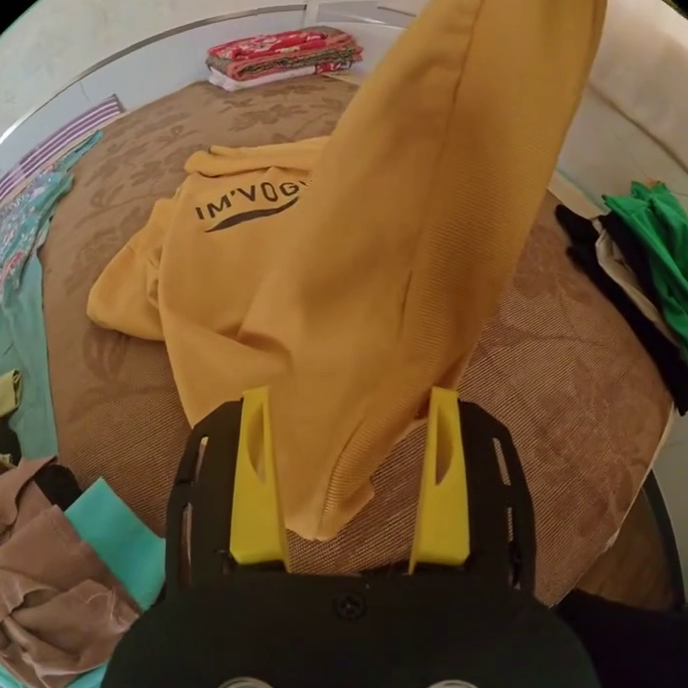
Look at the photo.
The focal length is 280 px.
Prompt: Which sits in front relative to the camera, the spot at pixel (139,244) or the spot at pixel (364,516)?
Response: The spot at pixel (364,516)

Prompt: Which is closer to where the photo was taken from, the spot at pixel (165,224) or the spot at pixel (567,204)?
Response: The spot at pixel (165,224)

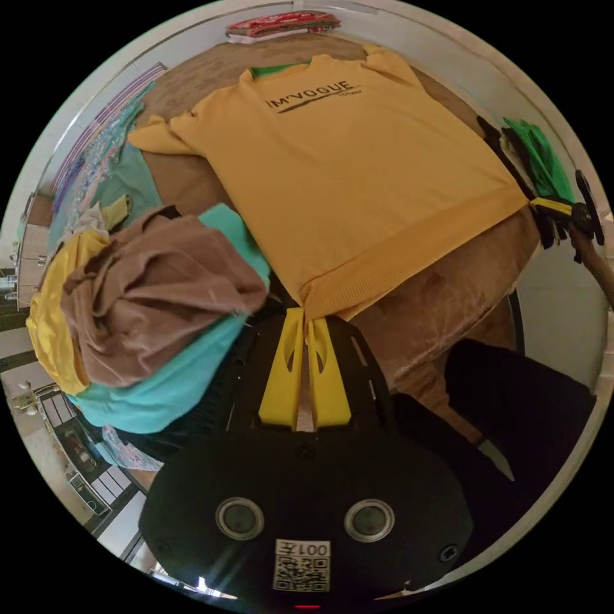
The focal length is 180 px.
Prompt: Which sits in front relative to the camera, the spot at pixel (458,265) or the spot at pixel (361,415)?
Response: The spot at pixel (361,415)

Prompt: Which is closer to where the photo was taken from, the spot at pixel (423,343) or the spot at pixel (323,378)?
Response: The spot at pixel (323,378)

